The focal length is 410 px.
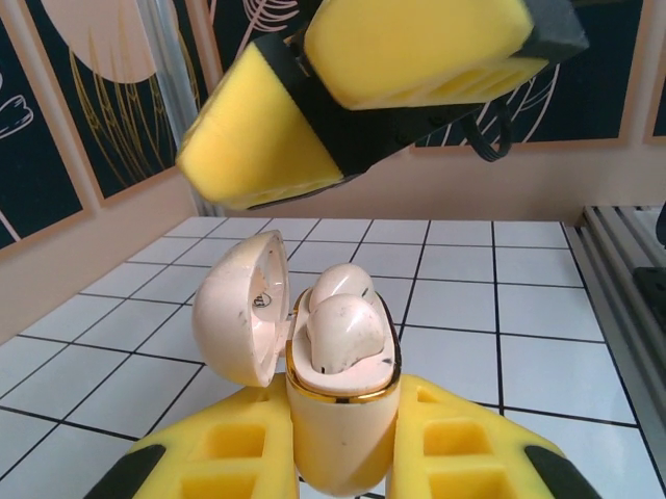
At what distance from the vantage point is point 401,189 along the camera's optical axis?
0.76 meters

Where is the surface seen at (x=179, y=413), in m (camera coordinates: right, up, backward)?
(-0.144, -0.154, -0.389)

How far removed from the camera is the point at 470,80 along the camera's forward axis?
0.291 ft

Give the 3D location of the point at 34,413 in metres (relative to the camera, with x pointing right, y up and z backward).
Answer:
(-0.299, -0.163, -0.412)

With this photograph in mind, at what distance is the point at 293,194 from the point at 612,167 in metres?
0.68

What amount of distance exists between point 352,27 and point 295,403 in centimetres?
6.6

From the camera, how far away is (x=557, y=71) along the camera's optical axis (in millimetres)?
605

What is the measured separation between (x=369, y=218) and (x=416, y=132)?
25.77 inches

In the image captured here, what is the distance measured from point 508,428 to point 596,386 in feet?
1.19

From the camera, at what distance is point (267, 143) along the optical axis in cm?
13.2

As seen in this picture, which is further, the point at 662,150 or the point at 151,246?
the point at 151,246

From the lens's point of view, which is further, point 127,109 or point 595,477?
point 127,109

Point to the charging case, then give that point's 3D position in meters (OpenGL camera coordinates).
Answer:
[344,410], at (0.002, -0.026, -0.067)

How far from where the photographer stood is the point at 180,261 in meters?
0.68

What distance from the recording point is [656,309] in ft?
1.40

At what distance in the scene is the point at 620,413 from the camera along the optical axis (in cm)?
32.9

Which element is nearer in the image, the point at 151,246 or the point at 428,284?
the point at 428,284

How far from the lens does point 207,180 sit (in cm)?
11.4
